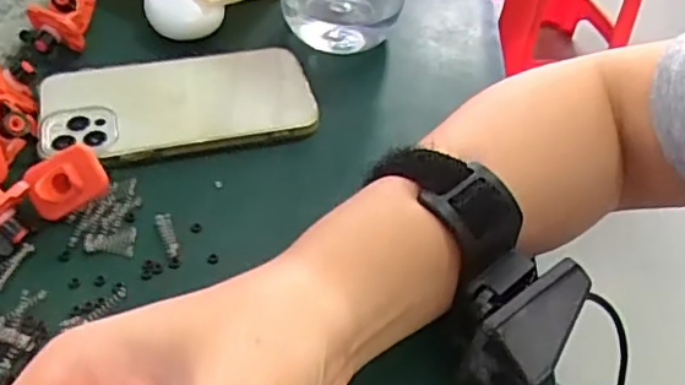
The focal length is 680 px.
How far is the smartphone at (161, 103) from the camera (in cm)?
37.5
